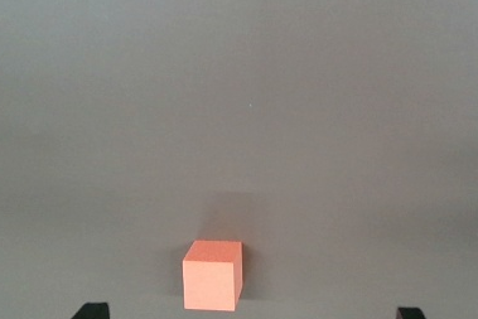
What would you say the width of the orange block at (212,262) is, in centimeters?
approximately 6.8 centimeters
